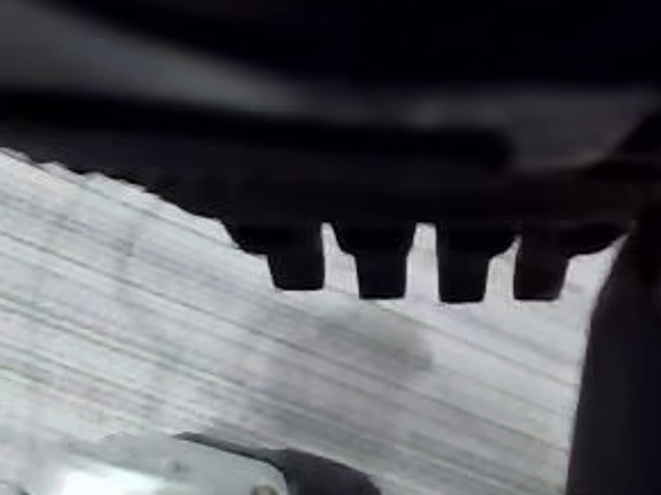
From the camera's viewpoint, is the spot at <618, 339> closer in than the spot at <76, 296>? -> yes
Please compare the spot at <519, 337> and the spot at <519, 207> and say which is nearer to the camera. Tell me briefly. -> The spot at <519, 207> is closest.
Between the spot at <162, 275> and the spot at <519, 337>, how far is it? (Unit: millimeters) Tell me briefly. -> Around 309 millimeters.
